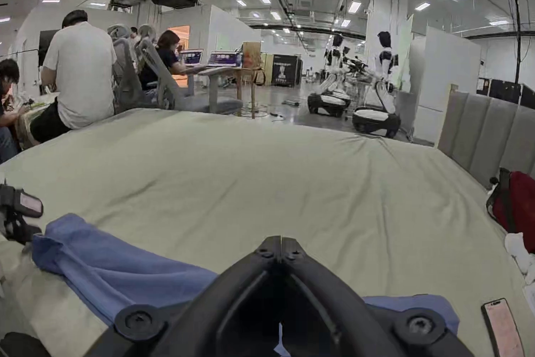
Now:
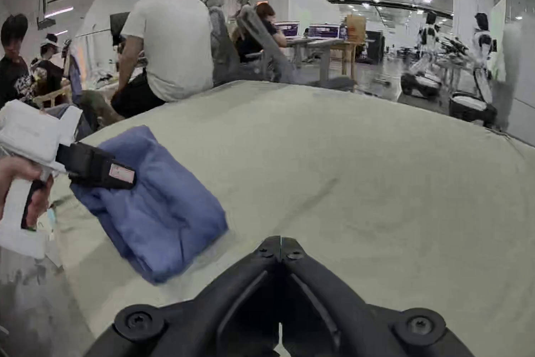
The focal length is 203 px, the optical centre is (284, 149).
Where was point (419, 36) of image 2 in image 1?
[326, 58]
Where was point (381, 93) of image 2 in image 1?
[288, 114]
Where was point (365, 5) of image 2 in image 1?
[286, 30]
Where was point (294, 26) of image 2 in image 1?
[198, 54]
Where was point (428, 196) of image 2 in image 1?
[226, 193]
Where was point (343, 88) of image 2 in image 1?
[227, 112]
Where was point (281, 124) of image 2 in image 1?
[144, 145]
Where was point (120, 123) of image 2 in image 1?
[36, 148]
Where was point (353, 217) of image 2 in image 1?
[152, 206]
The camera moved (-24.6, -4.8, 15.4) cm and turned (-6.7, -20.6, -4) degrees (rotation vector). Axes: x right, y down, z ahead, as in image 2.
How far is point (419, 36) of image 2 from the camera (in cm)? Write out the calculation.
Match in image 1: (326, 58)
Lens distortion: too large to triangulate
Estimated depth ≈ 259.2 cm
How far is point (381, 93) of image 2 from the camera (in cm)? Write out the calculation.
Match in image 1: (288, 114)
Lens distortion: too large to triangulate
Estimated depth ≈ 299.6 cm
